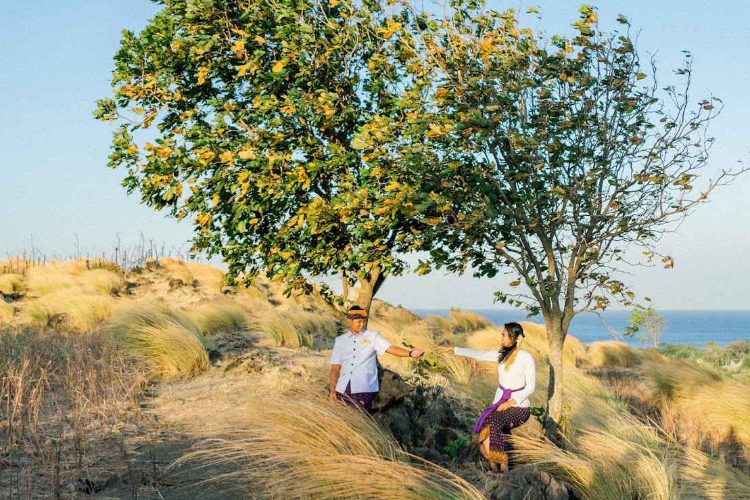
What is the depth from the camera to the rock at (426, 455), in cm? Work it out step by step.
Edges: (409, 447), (444, 461)
Actual span across the line of sight ≈ 39.6 cm
Span in pixels = sqrt((444 - 409)^2 + (461 - 447)^2) = 38 px
Focal length ≈ 790 px
Depth = focal length * actual span / span in pixels = 790 * 39.6 / 38 = 823.3 cm
